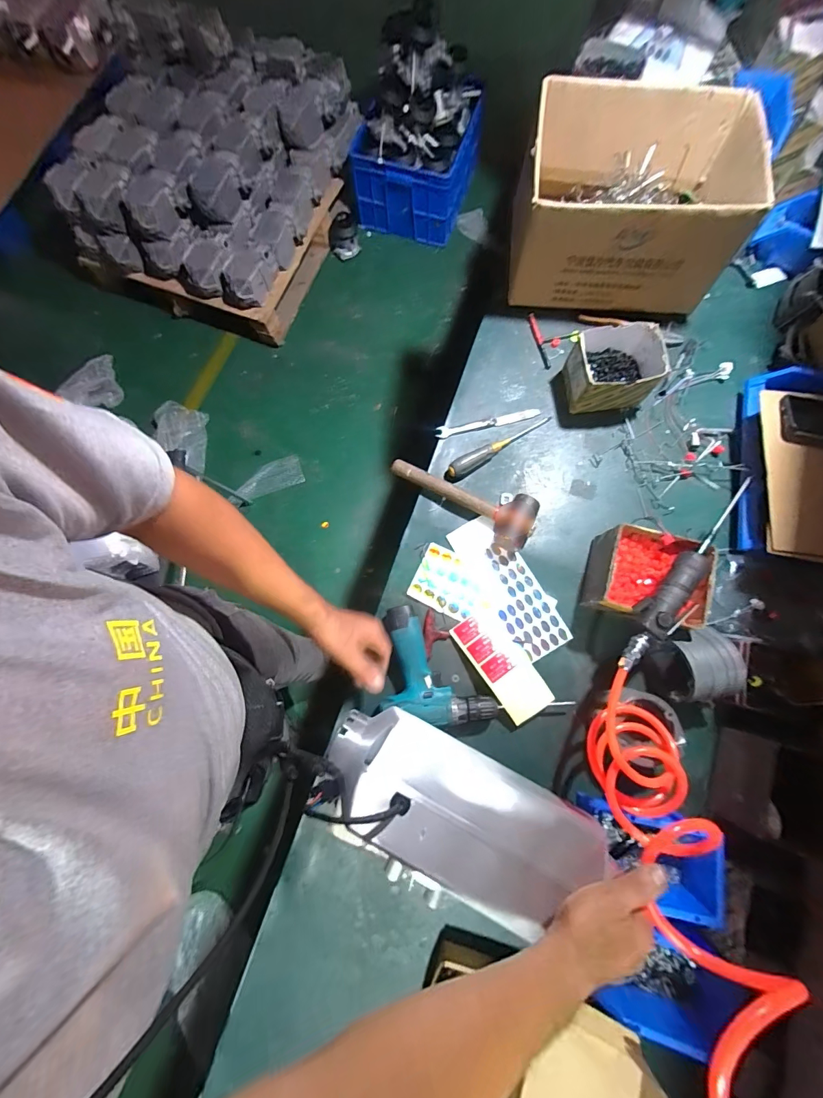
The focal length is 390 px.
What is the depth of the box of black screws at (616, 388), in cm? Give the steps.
Edge pixels: (561, 370), (670, 370)
True size across the view ≈ 20.4 cm
Size in pixels = 670 − 561 = 109 px
Depth = focal length × true size ÷ size in pixels = 390 × 20.4 ÷ 109 = 73.0 cm
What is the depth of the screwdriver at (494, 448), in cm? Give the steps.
Edge pixels: (449, 481), (546, 416)
True size across the view ≈ 22.3 cm
Size in pixels = √((546 − 449)² + (481 − 416)²) = 117 px
Depth = focal length × true size ÷ size in pixels = 390 × 22.3 ÷ 117 = 74.3 cm
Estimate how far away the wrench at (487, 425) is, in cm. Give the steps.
Edge pixels: (434, 434), (540, 411)
True size across the view ≈ 21.1 cm
Size in pixels = √((540 − 434)² + (434 − 411)²) = 108 px
Depth = focal length × true size ÷ size in pixels = 390 × 21.1 ÷ 108 = 76.2 cm
